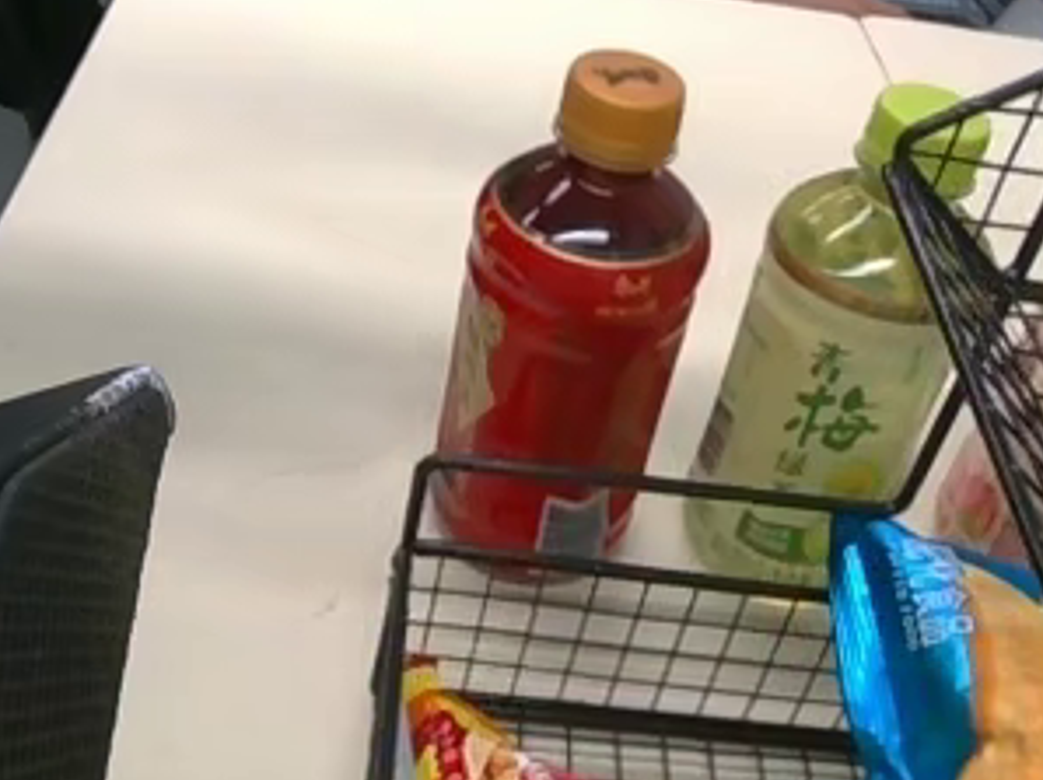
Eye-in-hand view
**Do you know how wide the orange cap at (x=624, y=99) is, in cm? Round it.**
3

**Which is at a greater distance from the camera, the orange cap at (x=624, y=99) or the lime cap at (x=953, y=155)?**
orange cap

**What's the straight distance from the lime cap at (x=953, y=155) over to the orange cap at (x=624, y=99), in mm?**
83

